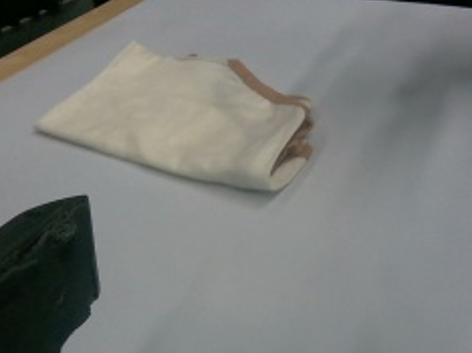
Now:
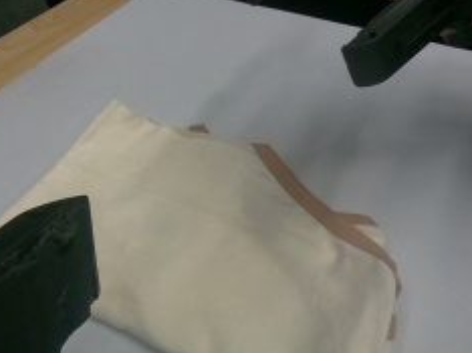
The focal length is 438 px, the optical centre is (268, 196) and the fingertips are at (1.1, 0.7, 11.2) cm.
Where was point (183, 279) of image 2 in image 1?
[168, 130]
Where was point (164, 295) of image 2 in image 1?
[155, 139]
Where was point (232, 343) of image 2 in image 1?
[194, 156]
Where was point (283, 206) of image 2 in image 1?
[243, 92]
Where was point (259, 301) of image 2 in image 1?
[216, 138]
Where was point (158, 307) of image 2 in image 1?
[149, 143]
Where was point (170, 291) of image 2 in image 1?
[158, 136]
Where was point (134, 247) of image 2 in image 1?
[138, 116]
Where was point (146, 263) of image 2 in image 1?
[145, 124]
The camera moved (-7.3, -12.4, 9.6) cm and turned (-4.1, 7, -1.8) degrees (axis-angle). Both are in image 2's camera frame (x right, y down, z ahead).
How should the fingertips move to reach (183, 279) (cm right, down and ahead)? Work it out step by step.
In image 1: (168, 130)
Lens distortion: small
With the camera's turn undone = (168, 130) rotated by (4.1, -7, 1.8) degrees = (111, 90)
Disparity in y = 90 - 279 = -189 px
Pixels from centre = 90 - 196 = -106 px
Depth = (focal length · move down - pixels from centre · move ahead) / disparity = (438 · (-12.4) - (-106) · 9.6) / (-189) = (-5431.2 - (-1017.6)) / (-189) = -4413.6 / (-189) = 23.4 cm
Right of the camera = (x - centre x) · depth / focal length = (183 - 268) · 23.4 / 438 = -4.5 cm
Down from the camera = (y - centre y) · depth / focal length = (279 - 196) · 23.4 / 438 = 4.4 cm
Offset = (right, down, depth) - fingertips = (-4.5, 4.4, 23.4) - (1.1, 0.7, 11.2) = (-5.6, 3.7, 12.2) cm
Between the fingers? no
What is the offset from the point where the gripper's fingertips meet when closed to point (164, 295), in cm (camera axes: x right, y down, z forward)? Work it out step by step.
In image 1: (155, 139)
Lens distortion: small
With the camera's turn undone = (155, 139) rotated by (4.1, -7, 1.8) degrees = (96, 99)
Disparity in y = 99 - 295 = -196 px
Pixels from centre = 99 - 196 = -97 px
Depth = (focal length · move down - pixels from centre · move ahead) / disparity = (438 · (-12.4) - (-97) · 9.6) / (-196) = (-5431.2 - (-931.2)) / (-196) = -4500 / (-196) = 23.0 cm
Right of the camera = (x - centre x) · depth / focal length = (164 - 268) · 23.0 / 438 = -5.5 cm
Down from the camera = (y - centre y) · depth / focal length = (295 - 196) · 23.0 / 438 = 5.2 cm
Offset = (right, down, depth) - fingertips = (-5.5, 5.2, 23.0) - (1.1, 0.7, 11.2) = (-6.6, 4.5, 11.8) cm
Between the fingers? no
